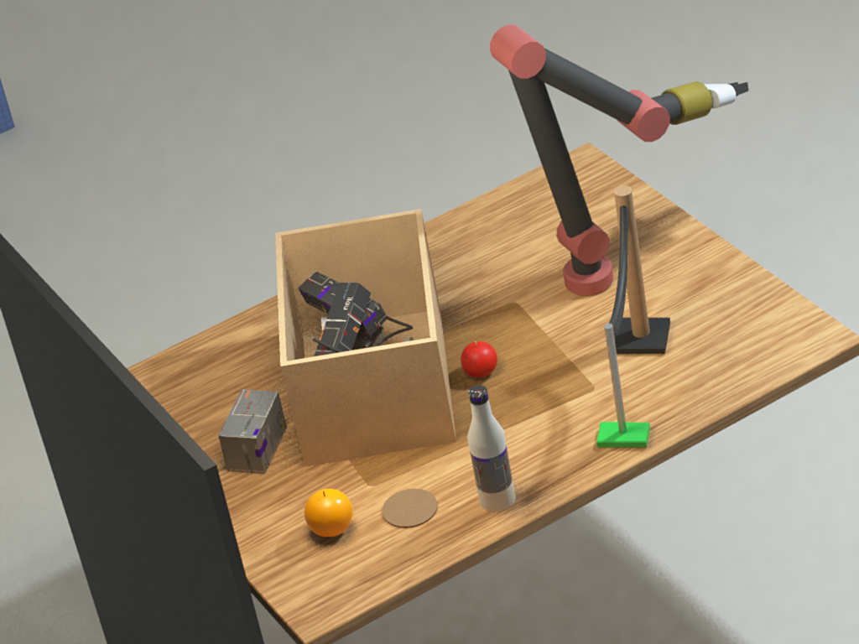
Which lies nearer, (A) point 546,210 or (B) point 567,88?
(B) point 567,88

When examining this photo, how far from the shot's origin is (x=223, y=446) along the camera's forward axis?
173.17 inches

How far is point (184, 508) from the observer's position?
3992mm

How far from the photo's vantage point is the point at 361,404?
4.340 metres

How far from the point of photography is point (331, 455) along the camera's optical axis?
440.3 cm

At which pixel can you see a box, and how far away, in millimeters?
(252, 431), 4380 millimeters

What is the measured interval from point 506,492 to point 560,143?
2.094ft

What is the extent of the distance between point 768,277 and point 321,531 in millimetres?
970

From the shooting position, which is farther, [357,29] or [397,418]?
[357,29]

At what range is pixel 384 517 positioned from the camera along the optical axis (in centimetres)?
427.5

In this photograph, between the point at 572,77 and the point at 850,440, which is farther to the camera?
the point at 850,440

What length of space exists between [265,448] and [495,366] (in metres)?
0.427

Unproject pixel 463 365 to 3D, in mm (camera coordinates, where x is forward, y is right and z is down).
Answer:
(4509, 59, 75)

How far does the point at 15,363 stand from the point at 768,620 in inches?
75.85

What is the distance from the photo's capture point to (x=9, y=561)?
17.677 feet

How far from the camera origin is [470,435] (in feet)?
13.710

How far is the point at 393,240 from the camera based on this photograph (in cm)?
459.7

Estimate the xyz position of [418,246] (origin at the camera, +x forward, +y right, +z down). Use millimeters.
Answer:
(4608, -20, -134)

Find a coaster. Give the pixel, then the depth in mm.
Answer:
[409,508], 4283 mm
